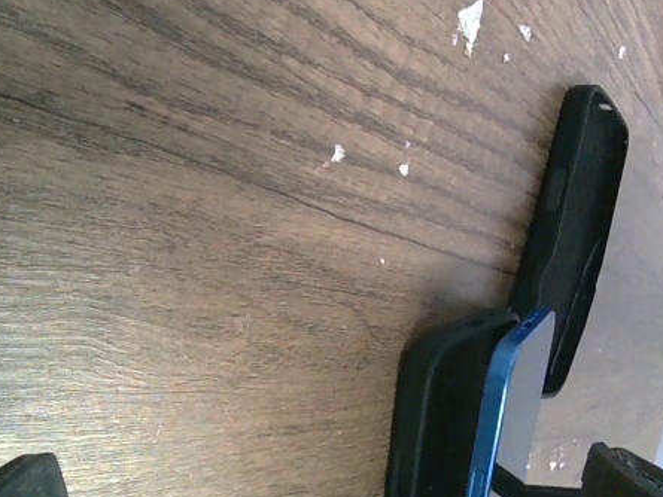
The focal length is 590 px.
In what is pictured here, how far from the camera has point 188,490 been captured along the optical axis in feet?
0.482

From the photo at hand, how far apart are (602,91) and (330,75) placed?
18.2 cm

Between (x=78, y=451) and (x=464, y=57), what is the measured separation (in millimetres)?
169

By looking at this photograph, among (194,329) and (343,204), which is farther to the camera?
(343,204)

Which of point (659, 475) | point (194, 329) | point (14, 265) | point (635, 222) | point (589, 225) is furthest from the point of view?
point (635, 222)

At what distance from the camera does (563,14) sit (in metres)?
0.256

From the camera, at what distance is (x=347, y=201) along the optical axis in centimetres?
17.2

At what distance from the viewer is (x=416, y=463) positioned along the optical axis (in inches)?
8.26

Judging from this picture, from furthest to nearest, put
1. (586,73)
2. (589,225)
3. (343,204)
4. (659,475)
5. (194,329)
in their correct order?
(589,225) > (586,73) > (343,204) > (194,329) > (659,475)

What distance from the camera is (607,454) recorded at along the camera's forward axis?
8.6cm

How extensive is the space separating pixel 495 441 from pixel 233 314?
0.349 feet

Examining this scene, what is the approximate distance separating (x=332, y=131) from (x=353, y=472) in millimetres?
119

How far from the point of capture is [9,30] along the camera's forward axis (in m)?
0.098

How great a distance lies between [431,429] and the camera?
0.212 m

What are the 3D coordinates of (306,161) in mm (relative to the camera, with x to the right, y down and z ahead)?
(-7, -23, 156)

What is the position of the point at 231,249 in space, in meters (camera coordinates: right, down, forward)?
(-0.025, 0.000, 0.143)

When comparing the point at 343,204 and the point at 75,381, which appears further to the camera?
the point at 343,204

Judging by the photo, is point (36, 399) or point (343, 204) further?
point (343, 204)

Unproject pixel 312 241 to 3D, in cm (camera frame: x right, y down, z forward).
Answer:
(-0.5, -0.2, 16.4)

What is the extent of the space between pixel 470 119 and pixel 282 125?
9.3cm

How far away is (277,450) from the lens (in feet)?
0.558

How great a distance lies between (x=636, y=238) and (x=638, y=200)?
0.032 m

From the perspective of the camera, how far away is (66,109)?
0.107 metres
